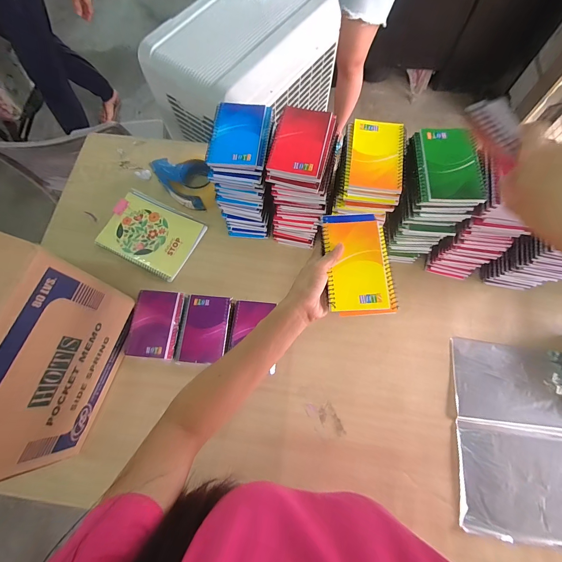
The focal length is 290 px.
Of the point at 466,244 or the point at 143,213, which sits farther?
the point at 143,213

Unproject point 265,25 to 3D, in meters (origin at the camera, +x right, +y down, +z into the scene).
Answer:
(-0.041, -0.689, 0.788)

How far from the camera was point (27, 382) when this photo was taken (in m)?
0.40

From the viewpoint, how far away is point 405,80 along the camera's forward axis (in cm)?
231.4

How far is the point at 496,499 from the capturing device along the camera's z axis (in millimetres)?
524

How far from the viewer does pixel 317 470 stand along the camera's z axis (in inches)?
21.32

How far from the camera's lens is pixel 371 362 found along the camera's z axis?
0.59 metres

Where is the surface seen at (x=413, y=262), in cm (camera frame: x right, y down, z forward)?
(30.6, -4.2, 67.4)

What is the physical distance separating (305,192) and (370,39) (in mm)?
1499

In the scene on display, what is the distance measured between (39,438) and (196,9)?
109.8cm

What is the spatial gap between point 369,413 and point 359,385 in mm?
53

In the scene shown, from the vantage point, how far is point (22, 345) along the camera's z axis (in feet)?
1.22

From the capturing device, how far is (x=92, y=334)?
1.624 ft

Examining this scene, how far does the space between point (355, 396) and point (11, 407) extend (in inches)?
21.25

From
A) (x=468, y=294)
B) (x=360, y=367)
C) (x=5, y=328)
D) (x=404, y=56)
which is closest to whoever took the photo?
(x=5, y=328)

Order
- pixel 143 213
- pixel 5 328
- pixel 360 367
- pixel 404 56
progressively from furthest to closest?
pixel 404 56
pixel 143 213
pixel 360 367
pixel 5 328

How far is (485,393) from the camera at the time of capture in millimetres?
574

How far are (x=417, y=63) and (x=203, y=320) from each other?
105.94 inches

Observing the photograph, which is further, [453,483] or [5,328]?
[453,483]

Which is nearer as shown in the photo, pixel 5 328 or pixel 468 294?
pixel 5 328

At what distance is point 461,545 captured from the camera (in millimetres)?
505

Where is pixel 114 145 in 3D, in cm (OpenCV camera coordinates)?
(-45.4, -37.0, 79.6)

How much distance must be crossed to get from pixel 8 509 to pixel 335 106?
8.885 ft
